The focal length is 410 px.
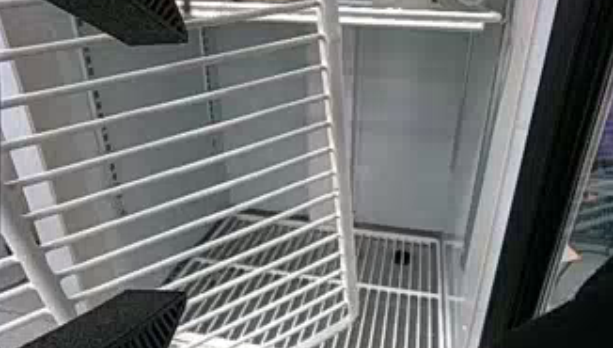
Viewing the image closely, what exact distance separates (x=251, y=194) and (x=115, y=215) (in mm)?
363

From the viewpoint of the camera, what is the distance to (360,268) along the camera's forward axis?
75.4 cm

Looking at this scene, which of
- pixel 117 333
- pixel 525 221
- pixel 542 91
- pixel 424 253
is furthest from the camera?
pixel 424 253

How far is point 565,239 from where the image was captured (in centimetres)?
27.7

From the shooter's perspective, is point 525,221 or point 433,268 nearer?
point 525,221

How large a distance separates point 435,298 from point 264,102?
0.479m

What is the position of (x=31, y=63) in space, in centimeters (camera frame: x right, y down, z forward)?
(-28.1, -11.4, 43.9)

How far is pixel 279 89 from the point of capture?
2.588 ft

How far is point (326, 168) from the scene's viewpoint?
824 mm

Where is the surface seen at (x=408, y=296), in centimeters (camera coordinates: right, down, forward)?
(17.4, 20.7, 68.2)

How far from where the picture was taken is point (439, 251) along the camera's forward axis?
2.571 ft

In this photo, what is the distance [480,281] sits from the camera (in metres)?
0.367

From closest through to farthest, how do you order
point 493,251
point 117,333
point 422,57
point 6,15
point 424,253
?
point 117,333, point 493,251, point 6,15, point 422,57, point 424,253

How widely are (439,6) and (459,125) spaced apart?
33.7 cm

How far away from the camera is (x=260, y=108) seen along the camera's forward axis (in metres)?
0.820

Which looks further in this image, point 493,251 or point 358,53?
point 358,53

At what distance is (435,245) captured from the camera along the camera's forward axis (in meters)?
0.807

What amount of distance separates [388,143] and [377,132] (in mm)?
32

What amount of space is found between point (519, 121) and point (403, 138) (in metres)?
0.488

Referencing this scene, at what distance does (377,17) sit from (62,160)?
0.388 meters

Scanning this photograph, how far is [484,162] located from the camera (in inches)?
16.41

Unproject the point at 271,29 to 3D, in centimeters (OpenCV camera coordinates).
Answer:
(-6.2, -26.5, 74.6)

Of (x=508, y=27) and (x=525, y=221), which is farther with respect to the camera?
(x=508, y=27)
